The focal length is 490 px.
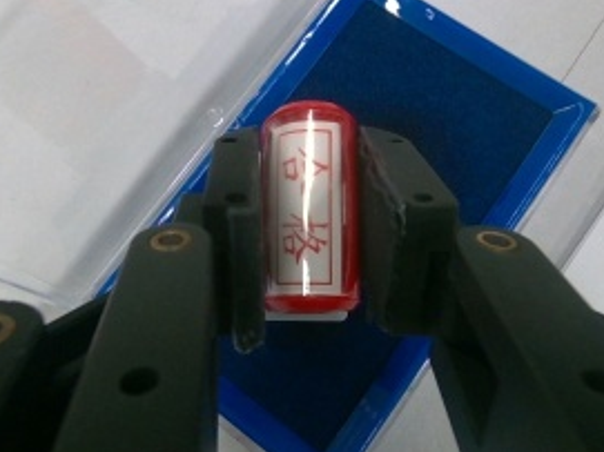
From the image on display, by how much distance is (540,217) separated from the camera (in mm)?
152

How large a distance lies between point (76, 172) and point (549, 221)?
0.494ft

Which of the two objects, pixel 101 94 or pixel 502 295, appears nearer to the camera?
pixel 502 295

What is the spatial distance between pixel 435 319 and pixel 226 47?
0.117m

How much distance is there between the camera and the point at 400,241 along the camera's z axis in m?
0.085

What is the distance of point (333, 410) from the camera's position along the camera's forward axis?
0.422 ft

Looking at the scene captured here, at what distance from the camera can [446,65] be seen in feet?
0.481

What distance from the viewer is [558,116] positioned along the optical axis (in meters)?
0.143

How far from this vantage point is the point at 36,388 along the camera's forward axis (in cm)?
6.2

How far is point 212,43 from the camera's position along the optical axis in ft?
0.533

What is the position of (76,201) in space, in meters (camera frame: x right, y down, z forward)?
(-0.073, -0.008, 0.153)

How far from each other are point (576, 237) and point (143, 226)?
13.3 centimetres

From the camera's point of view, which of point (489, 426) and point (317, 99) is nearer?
point (489, 426)

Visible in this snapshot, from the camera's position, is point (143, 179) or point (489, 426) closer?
point (489, 426)

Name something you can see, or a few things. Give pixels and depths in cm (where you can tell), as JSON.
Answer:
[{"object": "red stamp", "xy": [308, 210], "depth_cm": 10.2}, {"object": "clear lid", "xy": [25, 92]}]

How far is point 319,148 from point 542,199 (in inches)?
3.34

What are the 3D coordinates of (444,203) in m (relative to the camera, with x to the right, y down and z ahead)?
(0.024, -0.004, 0.084)

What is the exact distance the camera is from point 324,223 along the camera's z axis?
0.335 ft
